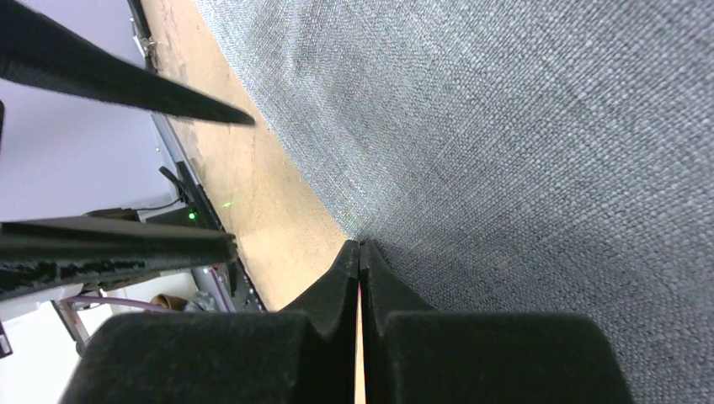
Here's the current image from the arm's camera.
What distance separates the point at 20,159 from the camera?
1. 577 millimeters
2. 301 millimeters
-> 1
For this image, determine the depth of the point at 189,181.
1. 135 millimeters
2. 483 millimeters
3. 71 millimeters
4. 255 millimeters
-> 2
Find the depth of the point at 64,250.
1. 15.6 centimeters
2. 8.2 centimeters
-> 2
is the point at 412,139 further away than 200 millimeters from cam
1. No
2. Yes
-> 1
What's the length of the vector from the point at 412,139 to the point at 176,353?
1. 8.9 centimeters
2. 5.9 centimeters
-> 1
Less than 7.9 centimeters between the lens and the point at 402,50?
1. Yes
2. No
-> 2
